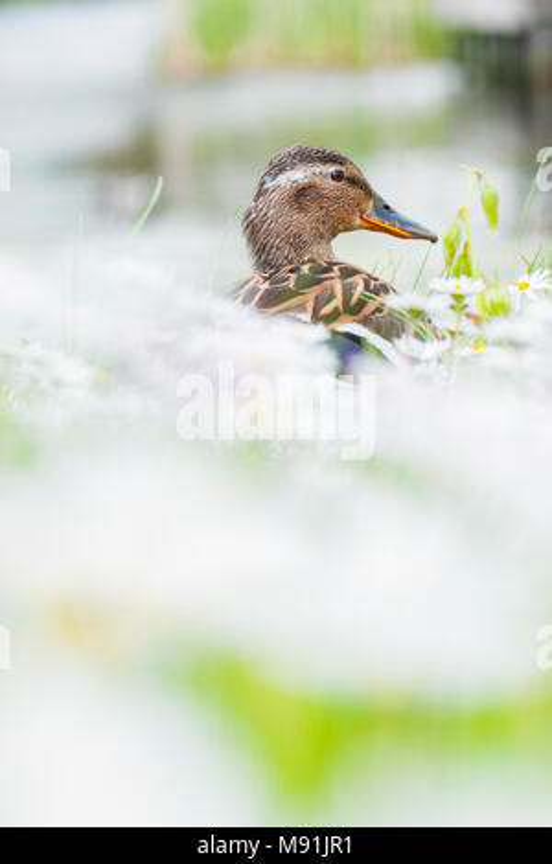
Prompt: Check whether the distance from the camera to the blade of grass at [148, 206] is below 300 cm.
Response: yes

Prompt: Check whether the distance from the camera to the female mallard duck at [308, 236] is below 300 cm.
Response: yes

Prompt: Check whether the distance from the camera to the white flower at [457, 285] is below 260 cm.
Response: yes

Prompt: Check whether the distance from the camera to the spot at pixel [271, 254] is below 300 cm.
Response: yes

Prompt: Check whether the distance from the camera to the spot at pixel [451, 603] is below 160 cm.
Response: yes

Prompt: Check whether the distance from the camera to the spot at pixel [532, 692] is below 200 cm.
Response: yes

